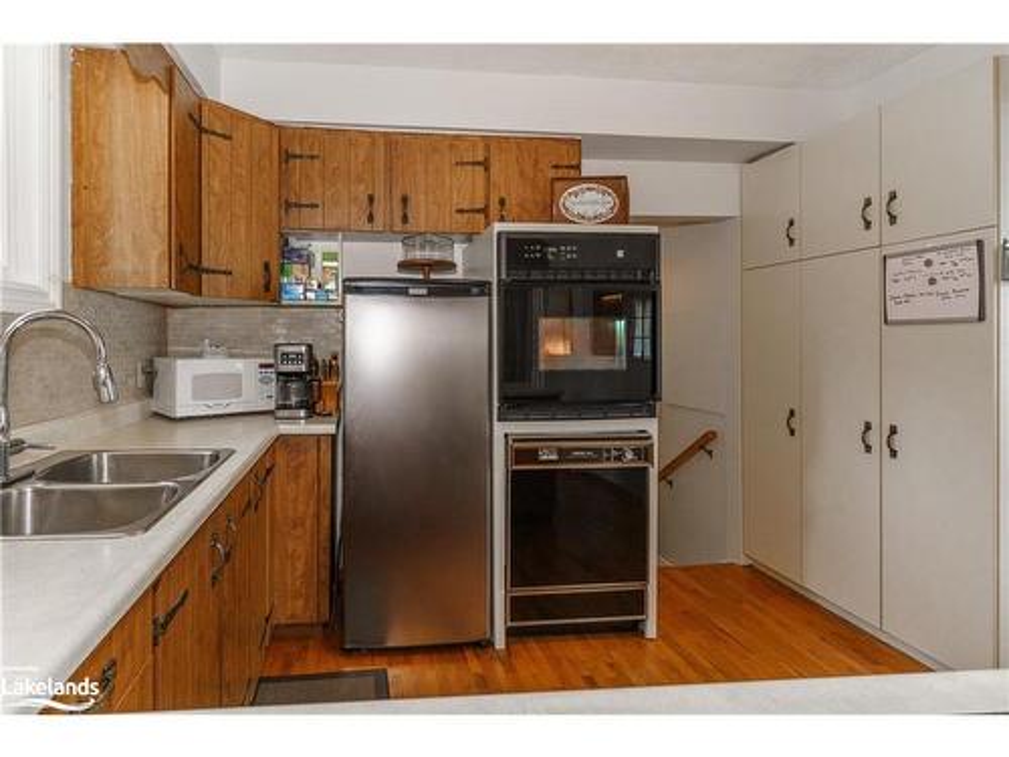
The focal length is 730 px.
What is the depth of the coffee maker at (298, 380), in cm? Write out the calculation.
Edges: (294, 342), (296, 418)
Actual span ≈ 33.9 cm
Span in pixels = √((296 - 294)² + (418 - 342)²) = 76 px
Distance = focal length × actual span / span in pixels = 730 × 33.9 / 76 = 325.6 cm
